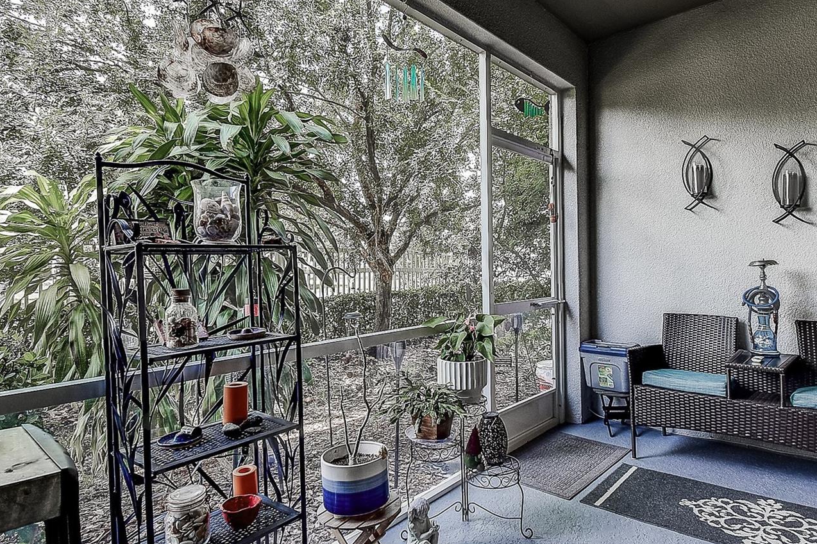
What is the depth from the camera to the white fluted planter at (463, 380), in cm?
236.7
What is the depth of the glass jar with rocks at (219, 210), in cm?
138.0
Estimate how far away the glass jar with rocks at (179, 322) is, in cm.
133.0
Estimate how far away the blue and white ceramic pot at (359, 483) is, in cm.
180.1
